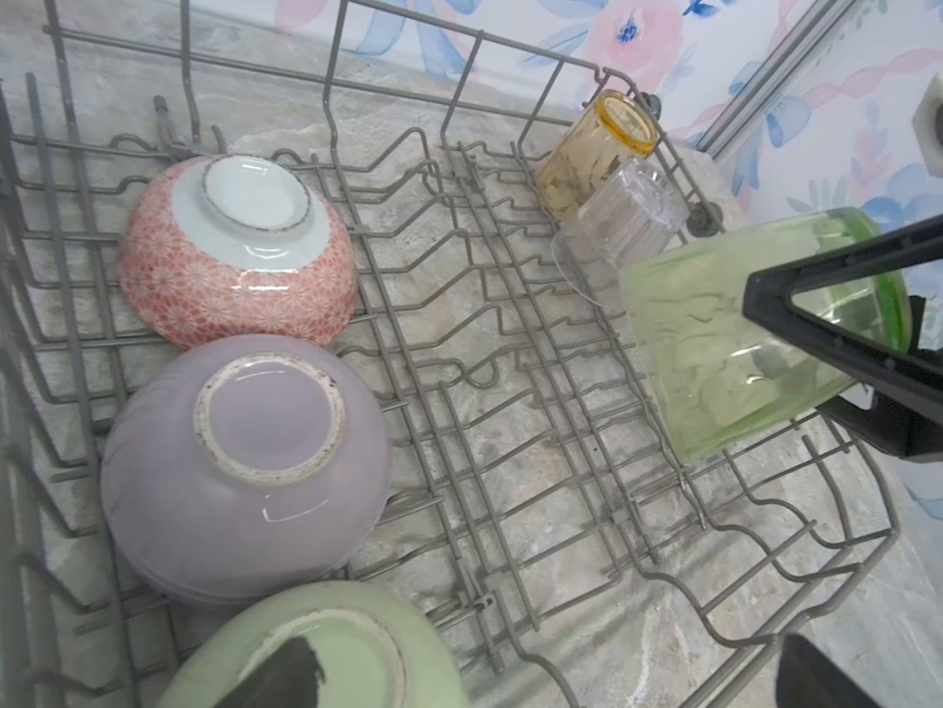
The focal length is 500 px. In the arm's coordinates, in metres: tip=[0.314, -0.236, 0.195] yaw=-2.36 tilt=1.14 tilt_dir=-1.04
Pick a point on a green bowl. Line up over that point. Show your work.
Green bowl: at (345, 690)
Going straight down, the gripper lands at: (401, 703)
Offset right in the image ≈ -0.017 m
Offset up in the image ≈ 0.003 m
Image right, in the arm's axes = (cos(yaw), sin(yaw)) = (cos(-2.36), sin(-2.36)) = (-0.710, -0.704)
Image up, in the arm's axes = (-sin(yaw), cos(yaw)) = (0.704, -0.710)
Move = offset right · image right + offset up · image up = -0.017 · (-0.710, -0.704) + 0.003 · (0.704, -0.710) = (0.014, 0.010) m
Goal = tip + move = (0.314, -0.236) + (0.014, 0.010) = (0.328, -0.226) m
Distance to move = √(0.014² + 0.010²) = 0.017 m
Lined up before the move (within 0.02 m)? 0.017 < 0.02, so yes
